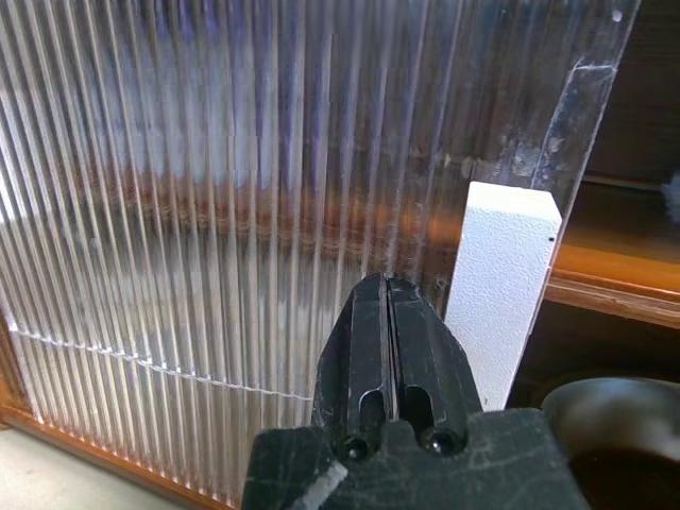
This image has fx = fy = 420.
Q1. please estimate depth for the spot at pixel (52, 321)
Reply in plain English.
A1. 0.345 m, roughly.

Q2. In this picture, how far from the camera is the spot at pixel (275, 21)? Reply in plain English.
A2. Its depth is about 0.172 m.

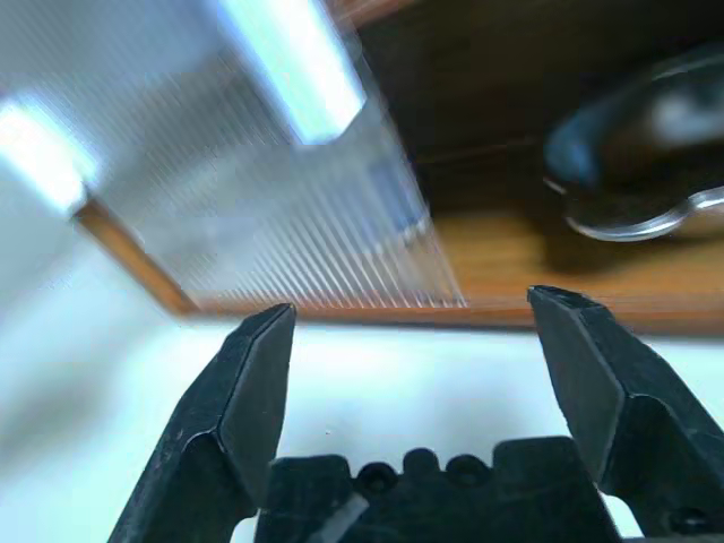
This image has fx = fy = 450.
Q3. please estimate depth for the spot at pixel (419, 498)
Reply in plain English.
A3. 0.062 m, roughly.

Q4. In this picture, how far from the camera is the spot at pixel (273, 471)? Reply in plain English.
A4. Its depth is about 0.064 m.

